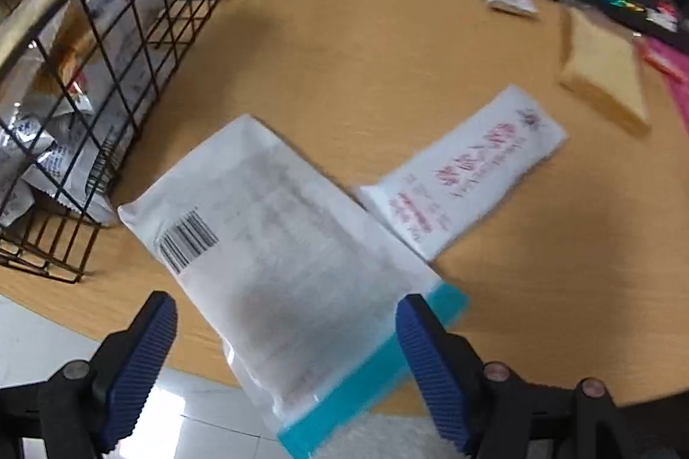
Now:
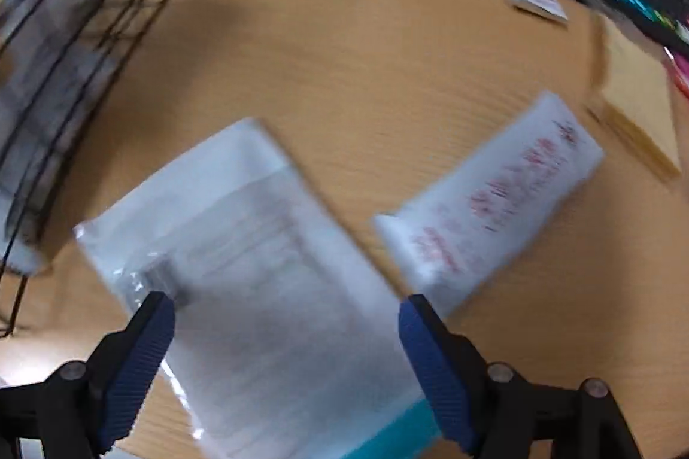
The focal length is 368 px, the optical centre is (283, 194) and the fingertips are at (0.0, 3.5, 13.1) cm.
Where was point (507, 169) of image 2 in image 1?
[471, 148]
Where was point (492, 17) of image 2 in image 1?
[472, 18]
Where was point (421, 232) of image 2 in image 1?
[396, 197]
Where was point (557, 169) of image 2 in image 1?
[517, 146]
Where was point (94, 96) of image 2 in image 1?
[160, 84]
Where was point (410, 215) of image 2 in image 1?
[388, 184]
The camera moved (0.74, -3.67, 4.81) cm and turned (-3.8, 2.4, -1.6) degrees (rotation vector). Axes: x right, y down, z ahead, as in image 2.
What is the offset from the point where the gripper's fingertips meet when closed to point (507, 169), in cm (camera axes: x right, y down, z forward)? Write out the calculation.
Match in image 1: (471, 148)
Lens distortion: too large to triangulate
Estimated depth ≈ 14.5 cm
Right of the camera ≈ 10.2 cm
Down from the camera ≈ -1.1 cm
Offset = (right, down, depth) - fingertips = (10.2, -1.1, 14.5) - (0.0, 3.5, 13.1) = (10.2, -4.6, 1.4) cm
Would closing now pinch that exact spot? no
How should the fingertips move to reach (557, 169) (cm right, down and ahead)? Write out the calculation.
Match in image 1: (517, 146)
Lens distortion: too large to triangulate
Estimated depth ≈ 14.8 cm
Right of the camera ≈ 13.8 cm
Down from the camera ≈ -1.3 cm
Offset = (right, down, depth) - fingertips = (13.8, -1.3, 14.8) - (0.0, 3.5, 13.1) = (13.8, -4.8, 1.7) cm
Would closing now pinch that exact spot? no
